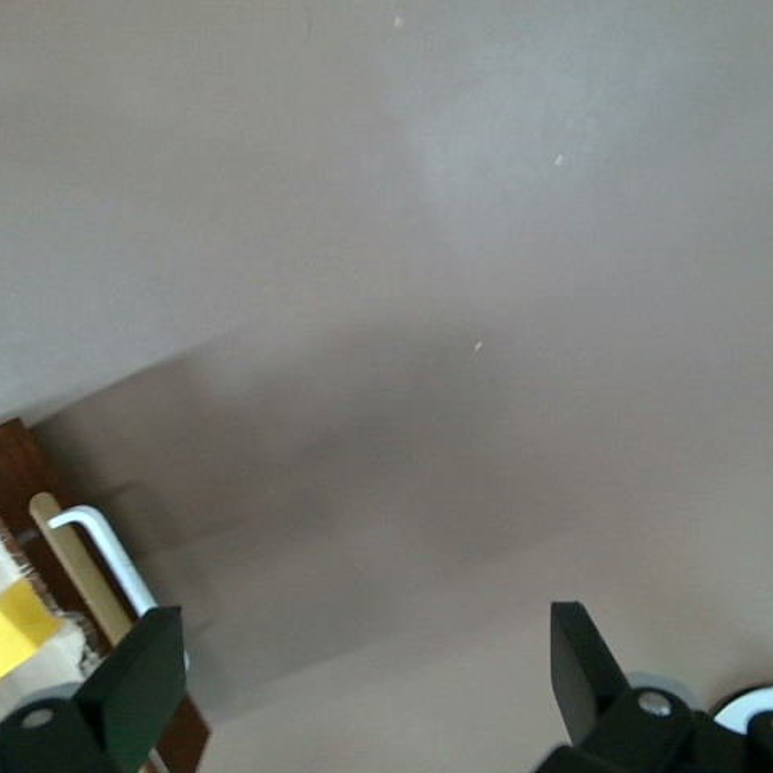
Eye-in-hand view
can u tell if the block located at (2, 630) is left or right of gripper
left
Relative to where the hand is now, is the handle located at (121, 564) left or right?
left
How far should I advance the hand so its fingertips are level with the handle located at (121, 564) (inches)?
~11.8 in
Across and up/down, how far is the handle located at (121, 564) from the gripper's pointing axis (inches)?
8.1 in left and 4.3 in down
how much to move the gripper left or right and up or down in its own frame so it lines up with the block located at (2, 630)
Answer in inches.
11.4 in left and 6.0 in down
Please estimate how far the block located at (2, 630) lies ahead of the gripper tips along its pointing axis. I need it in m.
~0.283 m
